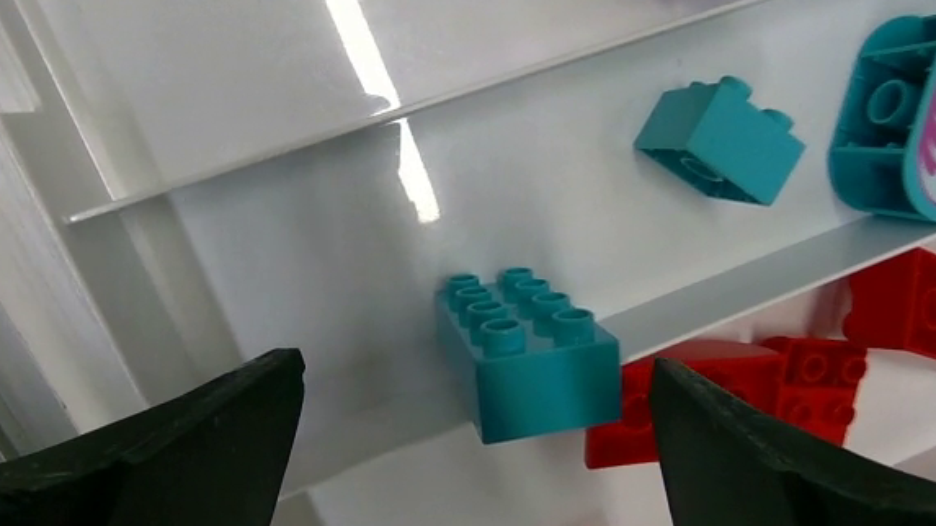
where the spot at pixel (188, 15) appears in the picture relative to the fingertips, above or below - above
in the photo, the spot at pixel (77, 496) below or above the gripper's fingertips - below
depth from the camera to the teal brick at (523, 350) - 136 millimeters
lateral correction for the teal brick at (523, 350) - right
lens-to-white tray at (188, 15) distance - 158 millimeters
